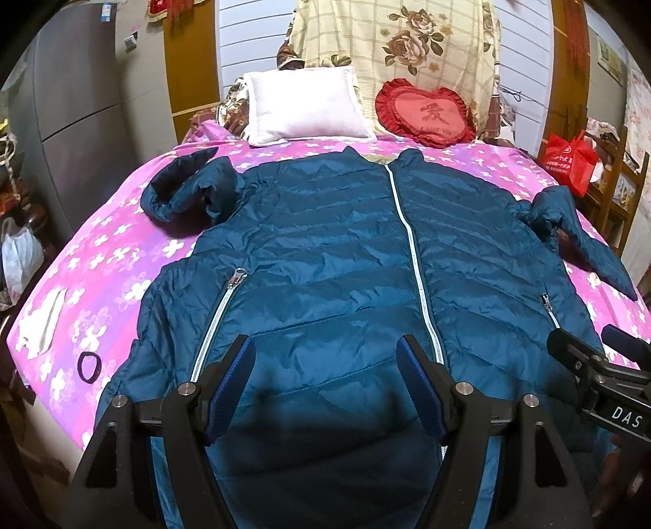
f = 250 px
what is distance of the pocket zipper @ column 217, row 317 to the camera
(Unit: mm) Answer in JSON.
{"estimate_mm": 188}
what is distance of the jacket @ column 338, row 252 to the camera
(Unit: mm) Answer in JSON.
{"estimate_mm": 259}
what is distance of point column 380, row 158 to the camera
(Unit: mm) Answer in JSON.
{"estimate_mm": 522}
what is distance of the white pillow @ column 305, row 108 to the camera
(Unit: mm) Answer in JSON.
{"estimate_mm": 688}
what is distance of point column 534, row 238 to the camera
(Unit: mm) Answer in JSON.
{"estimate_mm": 298}
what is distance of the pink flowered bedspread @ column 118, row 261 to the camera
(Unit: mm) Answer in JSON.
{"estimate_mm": 307}
